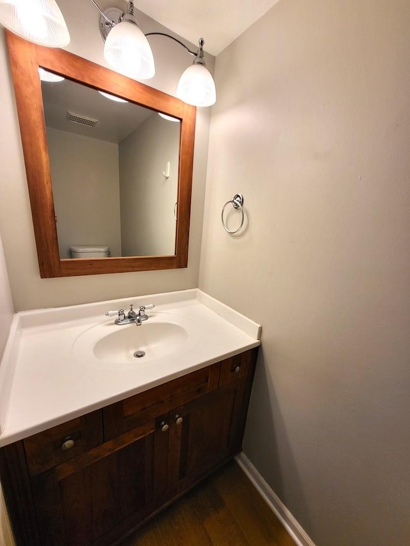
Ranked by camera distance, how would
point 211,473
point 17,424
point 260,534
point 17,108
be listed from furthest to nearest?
point 211,473, point 260,534, point 17,108, point 17,424

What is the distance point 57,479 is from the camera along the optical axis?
2.20ft

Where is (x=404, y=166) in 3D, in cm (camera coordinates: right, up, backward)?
(53, 28, -57)

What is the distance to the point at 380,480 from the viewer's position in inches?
27.1

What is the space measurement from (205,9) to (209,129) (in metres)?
0.44

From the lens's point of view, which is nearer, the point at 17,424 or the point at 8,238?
the point at 17,424

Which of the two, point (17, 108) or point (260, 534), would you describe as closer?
point (17, 108)

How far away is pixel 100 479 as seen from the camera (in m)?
0.76

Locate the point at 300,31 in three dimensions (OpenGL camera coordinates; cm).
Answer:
(35, 87, -77)

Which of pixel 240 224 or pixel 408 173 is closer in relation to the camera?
pixel 408 173

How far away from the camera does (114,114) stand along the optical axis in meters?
1.01

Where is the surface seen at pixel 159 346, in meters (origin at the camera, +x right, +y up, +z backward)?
(-0.24, -0.40, -1.16)

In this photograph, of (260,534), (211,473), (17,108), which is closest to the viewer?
(17,108)

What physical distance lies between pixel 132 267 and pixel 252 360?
81cm

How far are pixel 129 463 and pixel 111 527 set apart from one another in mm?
295

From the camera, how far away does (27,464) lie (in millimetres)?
605

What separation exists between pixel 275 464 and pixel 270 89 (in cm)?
171

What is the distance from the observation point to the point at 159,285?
134 cm

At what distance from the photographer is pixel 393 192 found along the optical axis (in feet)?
1.96

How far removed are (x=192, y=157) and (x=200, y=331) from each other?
0.96 m

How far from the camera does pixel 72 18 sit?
0.83m

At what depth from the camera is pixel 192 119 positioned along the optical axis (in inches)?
45.9

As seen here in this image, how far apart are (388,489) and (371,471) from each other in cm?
5
